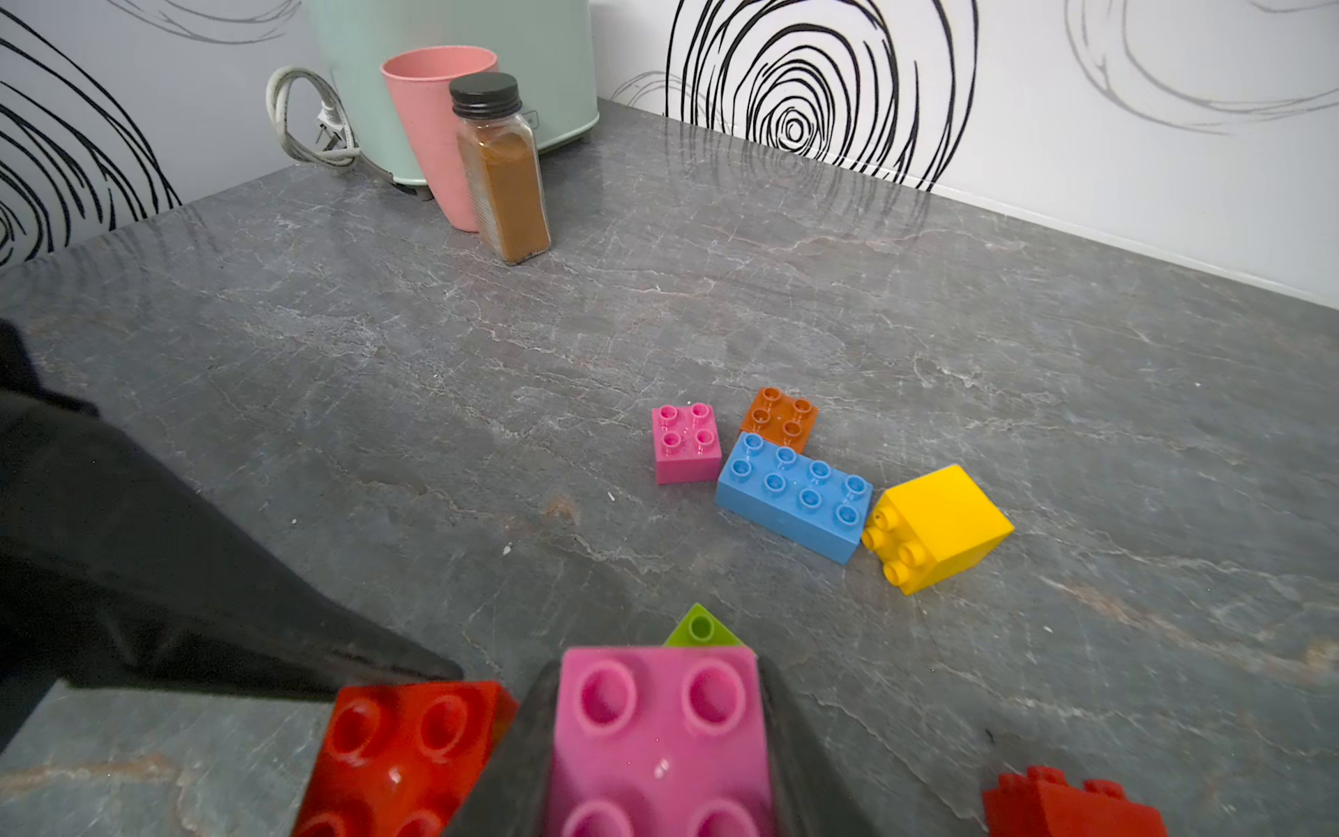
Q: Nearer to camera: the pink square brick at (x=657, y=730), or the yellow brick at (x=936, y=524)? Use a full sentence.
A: In the comparison between the pink square brick at (x=657, y=730) and the yellow brick at (x=936, y=524), the closer to the camera is the pink square brick.
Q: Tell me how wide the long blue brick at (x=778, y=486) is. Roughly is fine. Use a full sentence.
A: In reality, the long blue brick at (x=778, y=486) is 0.04 m wide.
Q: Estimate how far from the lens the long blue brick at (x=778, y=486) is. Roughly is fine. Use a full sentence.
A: The camera sees the long blue brick at (x=778, y=486) at a depth of 0.21 m.
